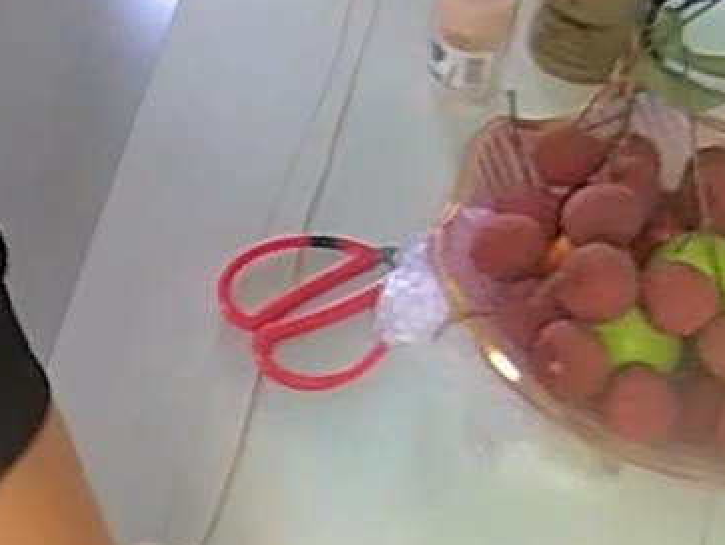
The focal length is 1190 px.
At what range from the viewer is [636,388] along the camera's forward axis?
579 millimetres

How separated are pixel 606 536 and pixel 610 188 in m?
0.165

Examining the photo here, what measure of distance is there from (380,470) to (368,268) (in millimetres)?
115

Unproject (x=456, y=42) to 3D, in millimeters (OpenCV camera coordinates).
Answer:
(57, -140, 729)

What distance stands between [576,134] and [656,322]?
0.419 feet

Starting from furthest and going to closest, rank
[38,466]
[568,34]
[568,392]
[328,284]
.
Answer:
1. [568,34]
2. [328,284]
3. [568,392]
4. [38,466]

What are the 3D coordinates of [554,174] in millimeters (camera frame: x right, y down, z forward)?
(103, -54, 665)

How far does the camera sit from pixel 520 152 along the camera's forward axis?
673 millimetres

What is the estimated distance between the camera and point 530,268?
2.028 ft

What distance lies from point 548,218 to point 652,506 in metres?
0.145

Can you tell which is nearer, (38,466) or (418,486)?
(38,466)

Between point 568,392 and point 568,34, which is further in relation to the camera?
point 568,34

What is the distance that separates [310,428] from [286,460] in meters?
0.020

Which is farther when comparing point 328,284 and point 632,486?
point 328,284

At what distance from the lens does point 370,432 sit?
0.620m

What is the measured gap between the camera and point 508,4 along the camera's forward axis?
0.693 meters

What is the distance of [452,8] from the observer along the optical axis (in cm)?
72.0

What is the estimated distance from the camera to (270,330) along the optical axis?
2.104 ft

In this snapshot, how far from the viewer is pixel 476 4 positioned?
2.314 ft

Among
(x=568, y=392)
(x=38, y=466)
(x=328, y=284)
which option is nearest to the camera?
(x=38, y=466)

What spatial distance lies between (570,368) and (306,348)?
136 millimetres

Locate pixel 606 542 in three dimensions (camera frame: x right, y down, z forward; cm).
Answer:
(11.2, 12.5, 59.0)

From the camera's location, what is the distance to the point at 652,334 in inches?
23.77
